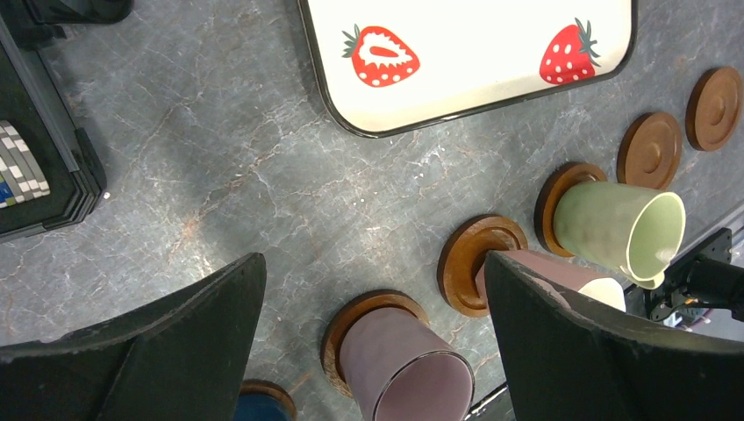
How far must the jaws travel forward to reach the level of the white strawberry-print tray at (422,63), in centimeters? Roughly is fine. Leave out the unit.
22
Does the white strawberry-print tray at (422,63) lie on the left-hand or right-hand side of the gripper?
right
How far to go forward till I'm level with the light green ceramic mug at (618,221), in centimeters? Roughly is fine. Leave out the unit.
13
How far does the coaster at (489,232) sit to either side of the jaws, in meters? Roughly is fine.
0.11 to the right
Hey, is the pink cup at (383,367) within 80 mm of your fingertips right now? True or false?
false
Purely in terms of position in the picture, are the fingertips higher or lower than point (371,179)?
lower
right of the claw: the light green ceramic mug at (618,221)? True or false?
true
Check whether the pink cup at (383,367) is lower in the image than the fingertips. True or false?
true
